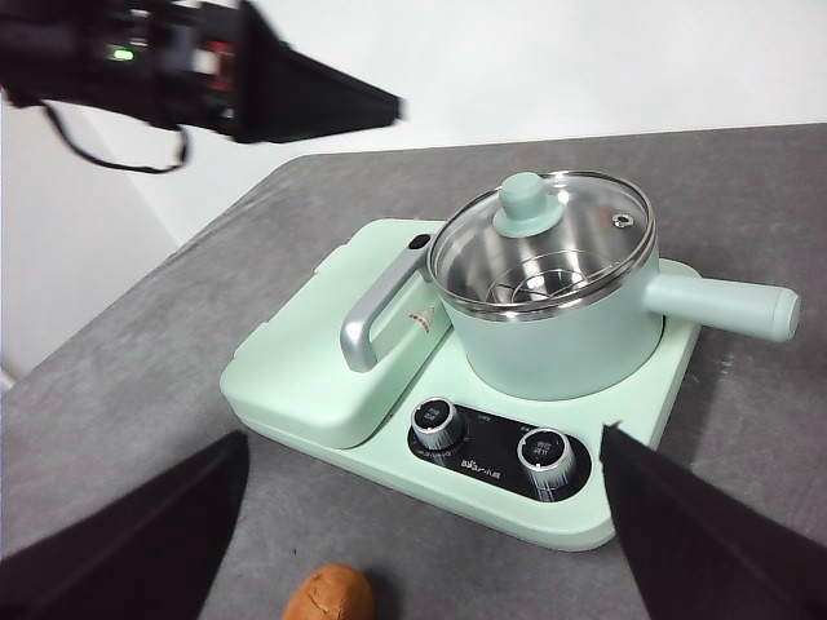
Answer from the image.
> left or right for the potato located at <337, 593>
Left
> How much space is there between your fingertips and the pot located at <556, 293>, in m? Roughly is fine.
About 0.26 m
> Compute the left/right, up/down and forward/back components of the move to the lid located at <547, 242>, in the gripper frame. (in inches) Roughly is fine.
Right: 3 in; down: 1 in; forward: 11 in
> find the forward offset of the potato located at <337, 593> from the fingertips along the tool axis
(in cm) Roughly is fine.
About 17 cm
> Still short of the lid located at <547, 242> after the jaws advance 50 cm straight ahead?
No
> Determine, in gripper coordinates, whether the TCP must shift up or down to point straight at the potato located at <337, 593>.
Down
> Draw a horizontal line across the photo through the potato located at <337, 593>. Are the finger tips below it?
No
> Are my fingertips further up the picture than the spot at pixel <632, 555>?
Yes
